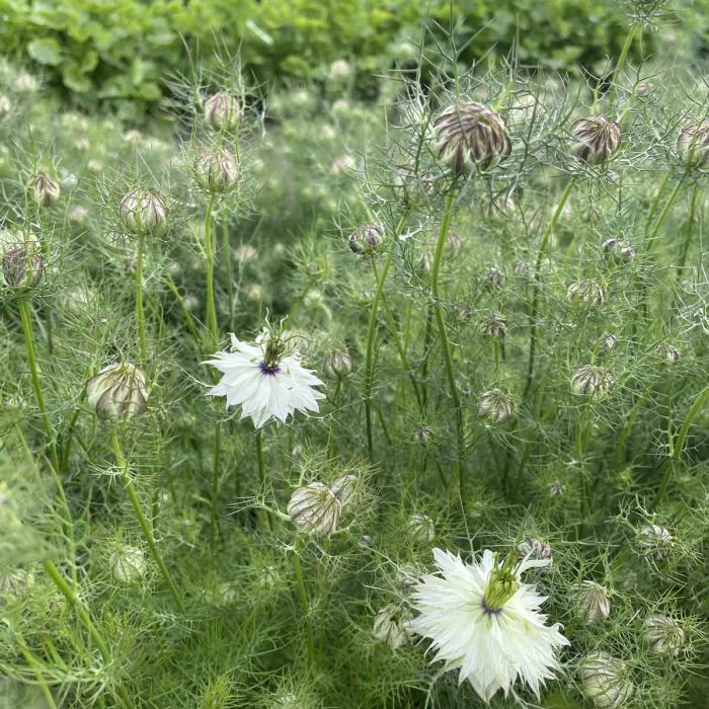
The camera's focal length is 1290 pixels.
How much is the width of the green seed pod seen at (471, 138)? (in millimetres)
22 millimetres

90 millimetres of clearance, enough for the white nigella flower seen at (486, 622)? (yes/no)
yes

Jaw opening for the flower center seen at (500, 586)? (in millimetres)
8 millimetres

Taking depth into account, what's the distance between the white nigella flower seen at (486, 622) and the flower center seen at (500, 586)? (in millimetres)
11 millimetres

